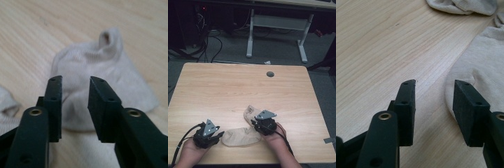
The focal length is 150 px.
Report the depth value at the surface at (24, 22).
[A] 0.117m
[B] 0.178m
[B] 0.178m
The crumpled sock at pixel (101, 70) — depth?
[A] 0.296m
[B] 0.144m
[B] 0.144m
Work out which of the surface at (132, 13) and the surface at (106, 132) is closer to the camera.
[A] the surface at (106, 132)
[B] the surface at (132, 13)
[A] the surface at (106, 132)
Could you estimate how far the surface at (106, 144) is from the camera?
[A] 0.060m
[B] 0.121m
[C] 0.174m
[D] 0.085m
[B] 0.121m
Roughly how far is the surface at (24, 22) from the surface at (32, 89) in the actual scene?
[A] 0.095m
[B] 0.189m
[A] 0.095m
Along the optical axis, what's the offset from the surface at (15, 82) to the surface at (159, 60)?
[A] 0.047m
[B] 0.082m
[C] 0.028m
[D] 0.141m
[A] 0.047m
